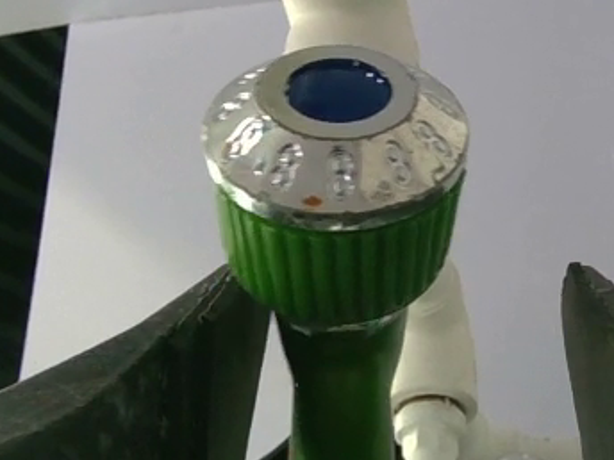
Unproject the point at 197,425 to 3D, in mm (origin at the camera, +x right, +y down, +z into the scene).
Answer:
(-15, 27, 114)

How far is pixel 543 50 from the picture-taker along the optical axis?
32.61 inches

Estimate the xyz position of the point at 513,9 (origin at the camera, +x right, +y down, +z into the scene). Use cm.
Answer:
(23.7, -25.4, 85.6)

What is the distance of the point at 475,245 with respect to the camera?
2.578ft

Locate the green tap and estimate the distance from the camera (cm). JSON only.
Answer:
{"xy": [340, 243], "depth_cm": 10.2}

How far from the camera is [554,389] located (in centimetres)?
71.7

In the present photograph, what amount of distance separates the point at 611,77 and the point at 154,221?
0.533m

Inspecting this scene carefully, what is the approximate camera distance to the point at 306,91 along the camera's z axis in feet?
0.362

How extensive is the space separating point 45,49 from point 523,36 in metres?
2.450

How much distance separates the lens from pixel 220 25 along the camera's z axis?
0.972 meters

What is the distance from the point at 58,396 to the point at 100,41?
0.989 metres

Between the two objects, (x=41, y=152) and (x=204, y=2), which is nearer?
(x=204, y=2)

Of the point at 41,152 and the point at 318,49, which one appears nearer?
the point at 318,49

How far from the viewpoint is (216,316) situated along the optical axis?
4.83 inches

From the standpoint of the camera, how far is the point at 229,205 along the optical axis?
4.22 inches

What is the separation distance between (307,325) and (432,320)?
0.190 m

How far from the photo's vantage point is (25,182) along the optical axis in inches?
112.75

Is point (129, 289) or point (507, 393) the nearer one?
point (507, 393)
